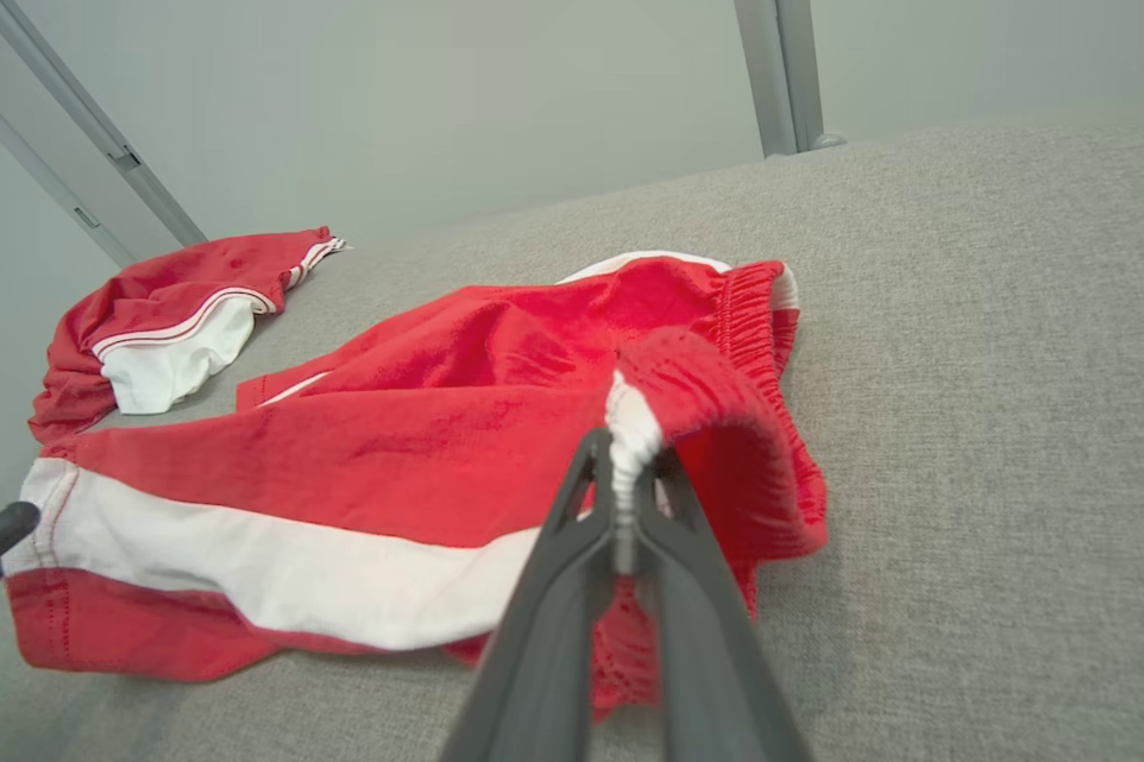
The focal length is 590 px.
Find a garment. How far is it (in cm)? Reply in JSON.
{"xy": [157, 329], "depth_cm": 43.6}
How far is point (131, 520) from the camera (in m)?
0.20
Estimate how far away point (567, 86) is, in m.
0.65
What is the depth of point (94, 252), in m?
0.87
